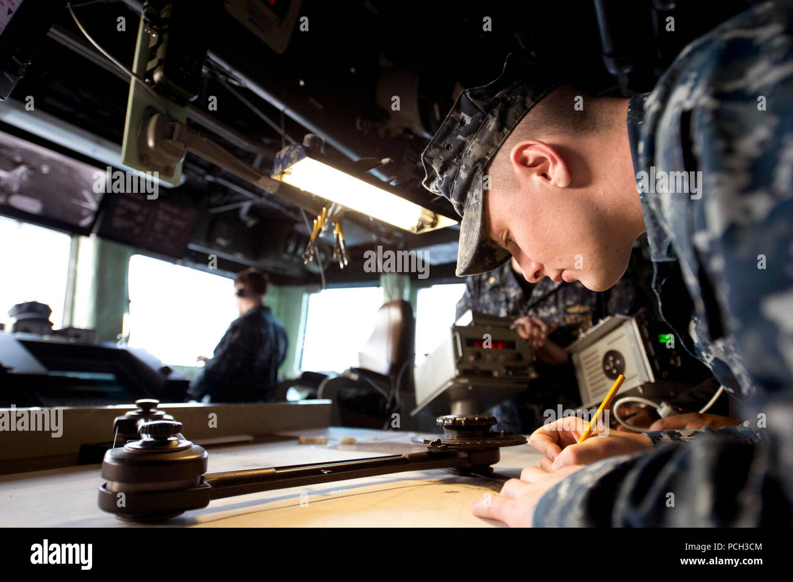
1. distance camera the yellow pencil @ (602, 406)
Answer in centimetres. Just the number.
63
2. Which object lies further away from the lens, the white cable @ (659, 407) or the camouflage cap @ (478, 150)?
white cable
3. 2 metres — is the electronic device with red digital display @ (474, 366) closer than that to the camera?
yep
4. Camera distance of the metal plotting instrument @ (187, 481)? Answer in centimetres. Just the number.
48
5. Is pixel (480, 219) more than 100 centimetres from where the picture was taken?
nope
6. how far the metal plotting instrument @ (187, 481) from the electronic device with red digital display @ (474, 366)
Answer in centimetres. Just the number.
73
